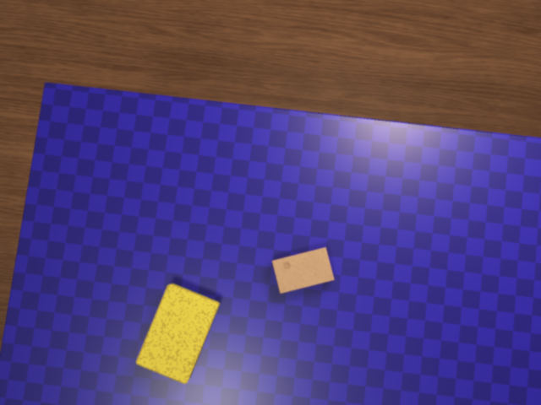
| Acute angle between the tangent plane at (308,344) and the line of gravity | 90° |
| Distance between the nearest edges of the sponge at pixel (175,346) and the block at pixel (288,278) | 3 inches |
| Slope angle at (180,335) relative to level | 0° |
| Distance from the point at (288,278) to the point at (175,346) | 6 inches |
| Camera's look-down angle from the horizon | 84° |
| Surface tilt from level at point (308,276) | 0° |
